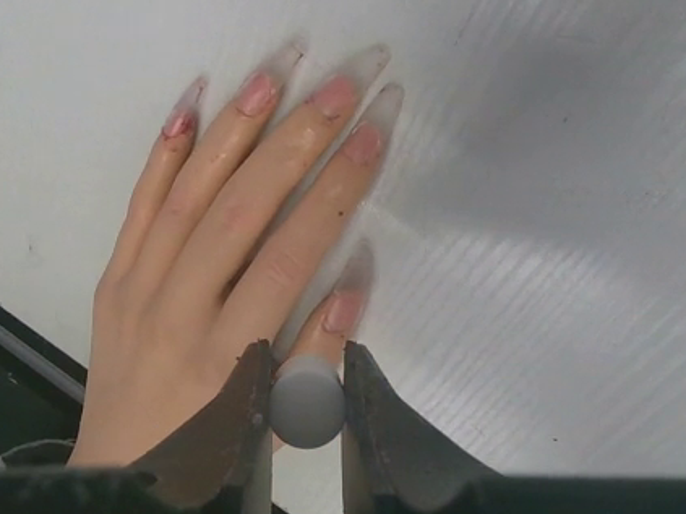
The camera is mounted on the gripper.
viewer distance to pixel (485, 307) (inches) = 7
pixel (4, 308) camera distance (inches) = 11
estimated depth of pixel (381, 91) (inches) = 7
sensor-to-pixel (125, 38) distance (inches) = 8
pixel (568, 18) depth estimate (inches) = 6
distance camera to pixel (484, 357) (inches) = 8
est. distance pixel (381, 91) to pixel (568, 18) (inches) = 2
pixel (605, 33) distance to camera (inches) = 6
